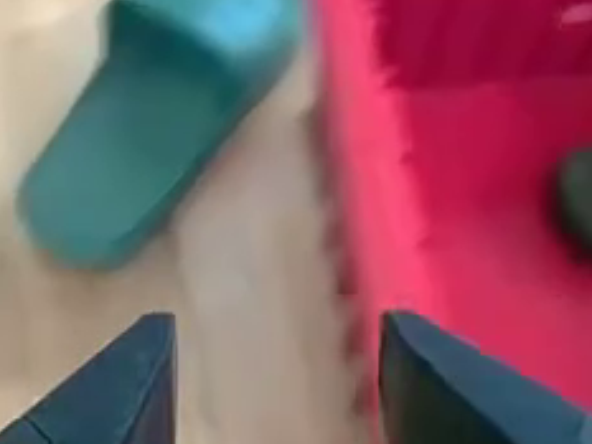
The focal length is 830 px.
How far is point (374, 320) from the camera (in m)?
0.249
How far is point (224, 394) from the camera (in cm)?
44.5
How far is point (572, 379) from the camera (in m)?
0.436
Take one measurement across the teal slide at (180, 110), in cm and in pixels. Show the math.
Real span ≈ 9.7 cm
Opposite edges: (104, 50), (222, 143)
Apparent span = √((222 − 104)² + (143 − 50)²) = 150 px
